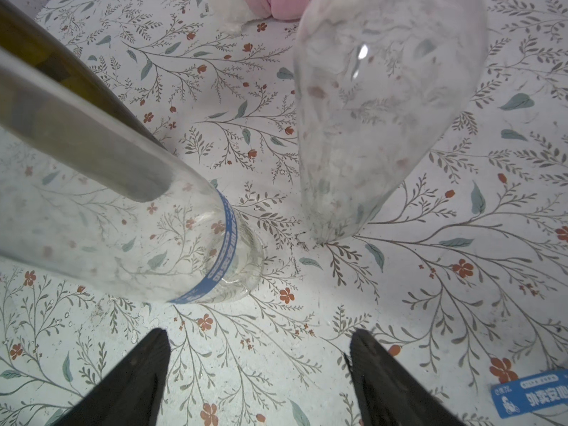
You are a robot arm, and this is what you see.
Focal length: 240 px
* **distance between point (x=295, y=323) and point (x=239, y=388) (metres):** 0.08
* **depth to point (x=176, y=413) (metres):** 0.22
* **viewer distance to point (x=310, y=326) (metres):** 0.24
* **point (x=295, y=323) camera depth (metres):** 0.24
